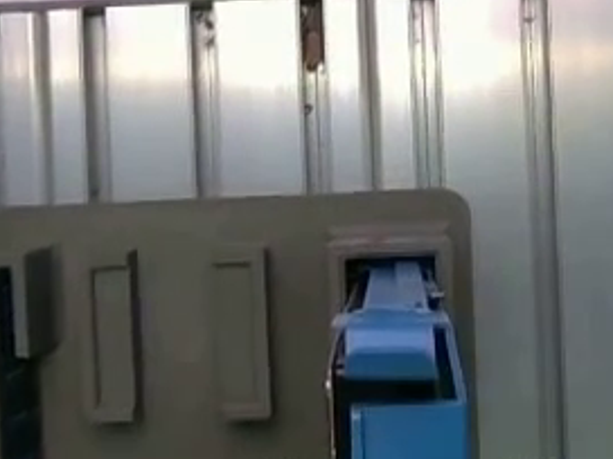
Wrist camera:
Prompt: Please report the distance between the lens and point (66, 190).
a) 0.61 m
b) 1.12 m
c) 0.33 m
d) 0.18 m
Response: c) 0.33 m

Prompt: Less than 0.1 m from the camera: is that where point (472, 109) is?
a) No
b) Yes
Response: a) No

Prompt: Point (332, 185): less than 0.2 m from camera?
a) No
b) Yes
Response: a) No

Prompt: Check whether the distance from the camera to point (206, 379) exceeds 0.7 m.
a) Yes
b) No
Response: b) No

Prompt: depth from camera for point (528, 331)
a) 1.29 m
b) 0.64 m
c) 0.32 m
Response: c) 0.32 m

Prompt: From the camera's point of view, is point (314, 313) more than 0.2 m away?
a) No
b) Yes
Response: b) Yes

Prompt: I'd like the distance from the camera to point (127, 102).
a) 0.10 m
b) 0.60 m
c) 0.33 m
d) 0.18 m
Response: c) 0.33 m

